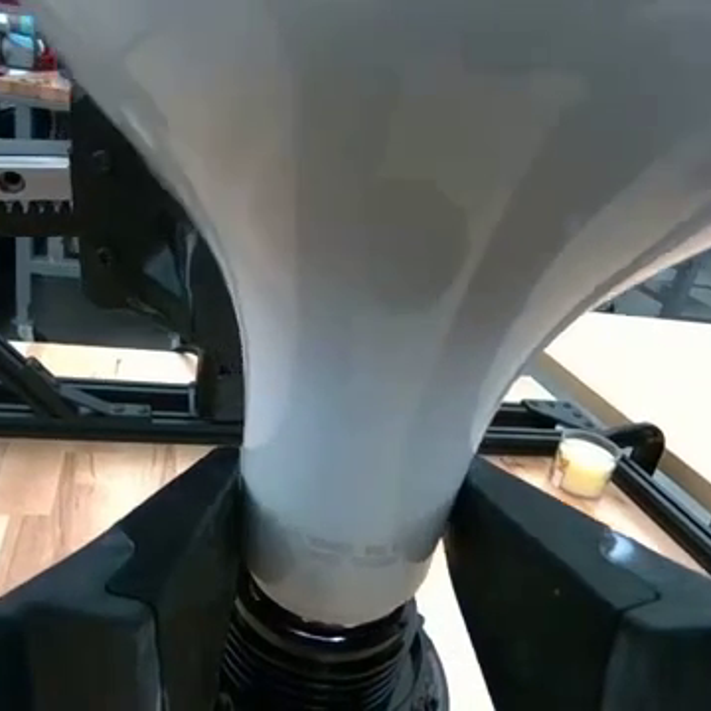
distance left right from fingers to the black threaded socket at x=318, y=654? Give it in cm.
left by 0.5
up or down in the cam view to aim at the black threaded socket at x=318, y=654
down
